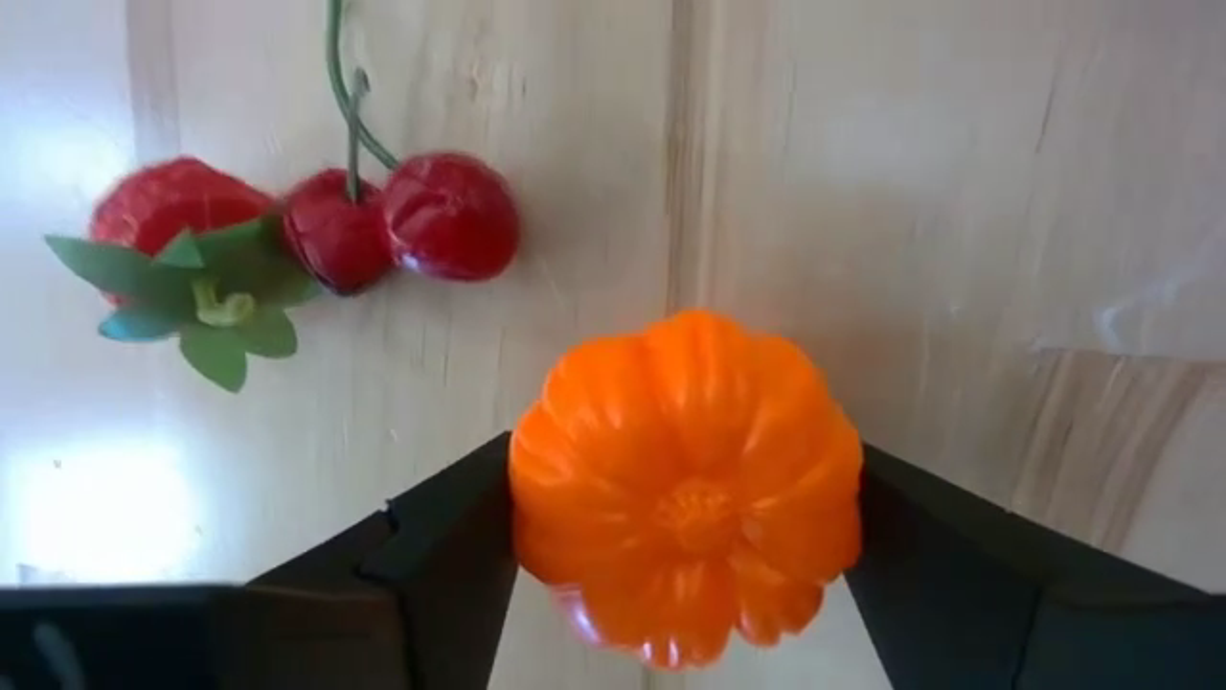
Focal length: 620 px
depth to the orange pumpkin-shaped fruit	8.6 cm
the leafy strawberry at (169, 207) ↔ the orange pumpkin-shaped fruit at (684, 482) distance	9.6 cm
the orange pumpkin-shaped fruit grip opening	5.2 cm
camera depth of the leafy strawberry	10.3 cm
